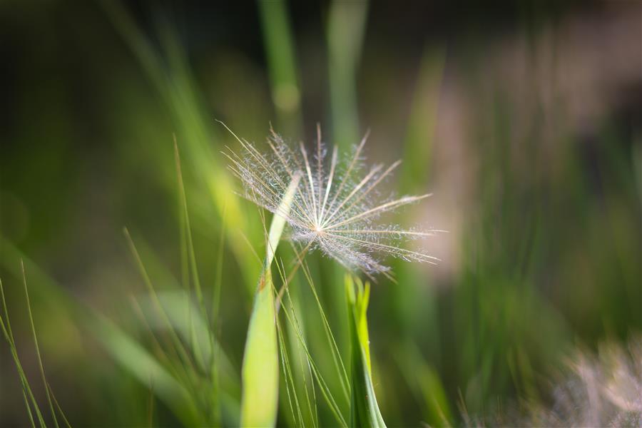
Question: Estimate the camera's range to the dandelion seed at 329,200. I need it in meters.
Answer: Estimated at 0.133 m.

